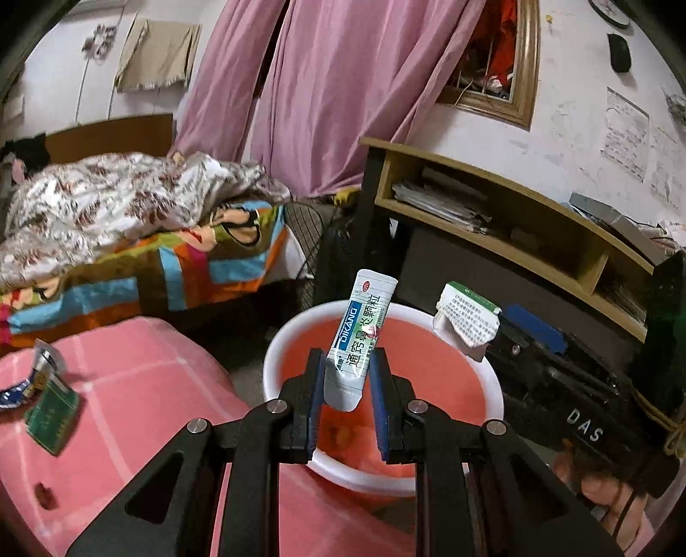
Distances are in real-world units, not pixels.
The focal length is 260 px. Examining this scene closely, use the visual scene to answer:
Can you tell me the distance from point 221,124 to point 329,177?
0.814 meters

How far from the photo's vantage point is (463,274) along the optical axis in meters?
0.875

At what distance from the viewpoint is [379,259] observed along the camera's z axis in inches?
35.19

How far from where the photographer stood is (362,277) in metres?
0.146

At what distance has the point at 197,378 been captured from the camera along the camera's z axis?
214mm

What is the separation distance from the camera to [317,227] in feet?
2.342

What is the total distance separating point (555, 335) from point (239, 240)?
688mm

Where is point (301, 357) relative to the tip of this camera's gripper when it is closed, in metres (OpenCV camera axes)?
(-0.053, 0.050, 0.183)

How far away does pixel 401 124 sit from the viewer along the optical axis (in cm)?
69.8

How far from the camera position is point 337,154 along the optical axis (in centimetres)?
91.6

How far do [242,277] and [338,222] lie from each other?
0.991ft

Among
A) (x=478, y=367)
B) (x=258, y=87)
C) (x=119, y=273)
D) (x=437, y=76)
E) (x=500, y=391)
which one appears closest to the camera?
(x=500, y=391)

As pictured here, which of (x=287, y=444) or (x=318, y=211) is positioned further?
(x=318, y=211)

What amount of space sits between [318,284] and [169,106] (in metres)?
2.407

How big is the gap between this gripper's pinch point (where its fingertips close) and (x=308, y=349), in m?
0.207

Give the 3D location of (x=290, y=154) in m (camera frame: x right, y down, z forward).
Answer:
(-0.250, -0.629, 1.097)

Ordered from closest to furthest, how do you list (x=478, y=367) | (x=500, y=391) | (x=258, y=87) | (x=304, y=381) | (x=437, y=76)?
(x=304, y=381)
(x=500, y=391)
(x=478, y=367)
(x=437, y=76)
(x=258, y=87)

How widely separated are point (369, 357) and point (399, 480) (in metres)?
0.133

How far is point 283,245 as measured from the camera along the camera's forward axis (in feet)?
2.379

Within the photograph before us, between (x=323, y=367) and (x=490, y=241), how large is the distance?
509 mm

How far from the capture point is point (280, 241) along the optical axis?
71.4 cm

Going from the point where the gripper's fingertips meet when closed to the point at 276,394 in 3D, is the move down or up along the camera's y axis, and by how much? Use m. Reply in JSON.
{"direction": "down", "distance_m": 0.063}

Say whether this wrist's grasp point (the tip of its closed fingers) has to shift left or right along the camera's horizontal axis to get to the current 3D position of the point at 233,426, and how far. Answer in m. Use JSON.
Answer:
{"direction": "left", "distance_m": 0.036}

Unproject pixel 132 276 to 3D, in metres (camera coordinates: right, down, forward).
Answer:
(-0.468, -0.029, 0.441)

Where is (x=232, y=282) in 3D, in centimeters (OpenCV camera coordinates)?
(-29.1, -1.6, 64.1)

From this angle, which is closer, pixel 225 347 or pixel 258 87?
pixel 225 347

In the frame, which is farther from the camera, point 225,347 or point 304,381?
point 225,347
